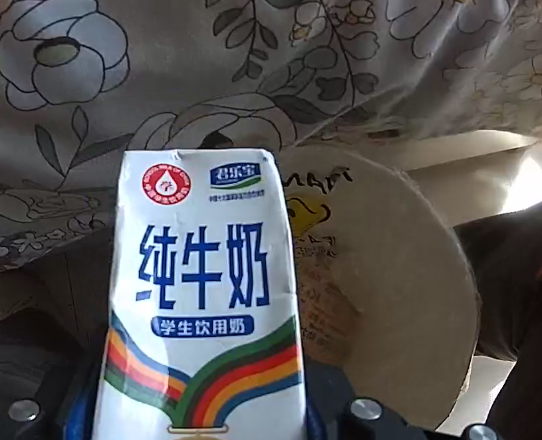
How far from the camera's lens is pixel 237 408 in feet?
0.27

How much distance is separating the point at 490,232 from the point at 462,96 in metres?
0.18

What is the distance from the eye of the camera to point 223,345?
0.299ft

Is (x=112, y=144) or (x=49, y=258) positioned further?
(x=49, y=258)

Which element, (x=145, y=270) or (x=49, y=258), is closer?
(x=145, y=270)

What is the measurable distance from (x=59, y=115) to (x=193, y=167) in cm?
6.8

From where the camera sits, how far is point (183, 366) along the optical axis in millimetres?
87

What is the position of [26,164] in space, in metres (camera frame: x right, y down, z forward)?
(-0.107, -0.026, 0.156)

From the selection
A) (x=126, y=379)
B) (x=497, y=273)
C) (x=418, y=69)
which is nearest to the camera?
(x=126, y=379)

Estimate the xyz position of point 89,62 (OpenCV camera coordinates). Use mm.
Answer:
(-63, -57, 127)

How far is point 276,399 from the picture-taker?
3.30 inches

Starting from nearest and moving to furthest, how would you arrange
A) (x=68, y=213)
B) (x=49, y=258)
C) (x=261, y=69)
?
1. (x=261, y=69)
2. (x=68, y=213)
3. (x=49, y=258)

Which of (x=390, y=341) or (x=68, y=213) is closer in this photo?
(x=68, y=213)

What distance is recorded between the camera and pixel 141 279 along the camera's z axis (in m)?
0.10

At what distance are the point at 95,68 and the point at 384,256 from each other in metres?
0.33

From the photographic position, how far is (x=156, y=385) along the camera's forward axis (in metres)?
0.08

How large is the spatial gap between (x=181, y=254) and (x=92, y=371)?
38 millimetres

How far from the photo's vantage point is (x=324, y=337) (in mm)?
541

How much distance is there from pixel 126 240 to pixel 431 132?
11.06 inches

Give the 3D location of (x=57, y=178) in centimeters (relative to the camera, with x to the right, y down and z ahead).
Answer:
(-10.0, -2.1, 17.3)

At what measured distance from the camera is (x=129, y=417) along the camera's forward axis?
0.249 feet

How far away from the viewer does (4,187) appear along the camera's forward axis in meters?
0.17

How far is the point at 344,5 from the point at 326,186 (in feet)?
0.74
